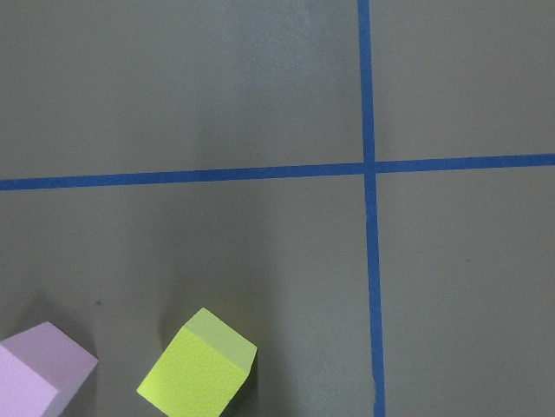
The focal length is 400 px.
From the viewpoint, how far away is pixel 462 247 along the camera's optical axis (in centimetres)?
34.4

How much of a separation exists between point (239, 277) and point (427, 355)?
17.6cm

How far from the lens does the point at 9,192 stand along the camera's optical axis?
36.6 cm

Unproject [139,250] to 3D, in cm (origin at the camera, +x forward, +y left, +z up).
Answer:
(35.9, 12.4, -3.9)

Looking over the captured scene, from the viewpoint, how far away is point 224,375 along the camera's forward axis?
0.29m

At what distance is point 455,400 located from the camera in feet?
1.12

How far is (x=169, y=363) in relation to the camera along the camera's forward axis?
28.7 cm

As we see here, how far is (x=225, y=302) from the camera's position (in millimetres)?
354

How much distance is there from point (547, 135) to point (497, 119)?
0.04m

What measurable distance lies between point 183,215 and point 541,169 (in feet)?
1.03

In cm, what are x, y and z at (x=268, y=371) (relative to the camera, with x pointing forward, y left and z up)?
(35.2, 0.8, -14.4)

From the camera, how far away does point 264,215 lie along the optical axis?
35.3 cm

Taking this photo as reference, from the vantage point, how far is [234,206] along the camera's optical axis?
35.5cm

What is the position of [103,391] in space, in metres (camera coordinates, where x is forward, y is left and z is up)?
(0.360, 0.157, -0.166)

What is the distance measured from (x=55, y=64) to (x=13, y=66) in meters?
0.04

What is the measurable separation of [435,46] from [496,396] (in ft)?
1.00

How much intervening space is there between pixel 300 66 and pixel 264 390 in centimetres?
28.7

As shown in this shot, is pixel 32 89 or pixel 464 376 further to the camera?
pixel 32 89

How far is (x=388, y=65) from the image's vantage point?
0.35 metres
